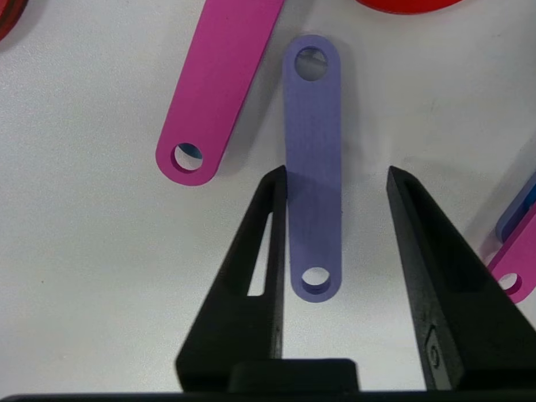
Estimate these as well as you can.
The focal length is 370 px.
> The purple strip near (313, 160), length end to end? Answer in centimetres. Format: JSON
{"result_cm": 8.7}
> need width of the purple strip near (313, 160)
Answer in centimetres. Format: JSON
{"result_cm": 1.8}
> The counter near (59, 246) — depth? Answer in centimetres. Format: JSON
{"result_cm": 13.4}
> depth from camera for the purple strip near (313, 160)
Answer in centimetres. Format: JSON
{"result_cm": 11.9}
